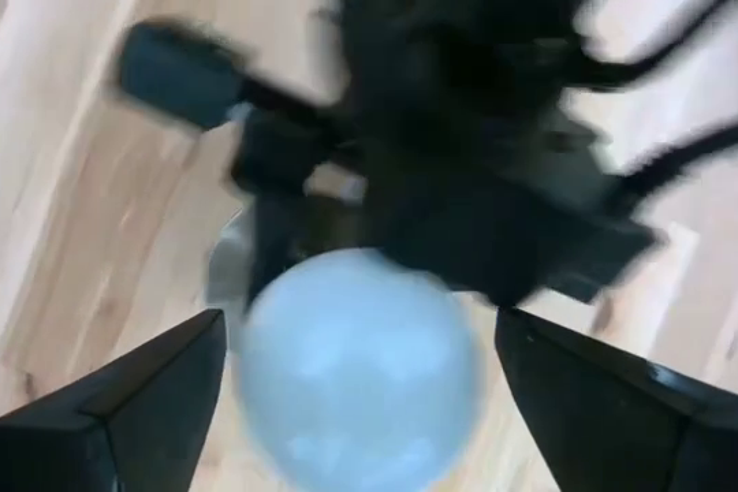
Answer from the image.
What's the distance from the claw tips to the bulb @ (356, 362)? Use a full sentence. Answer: The gap from the gripper tips to the bulb @ (356, 362) is around 0.5 inches.
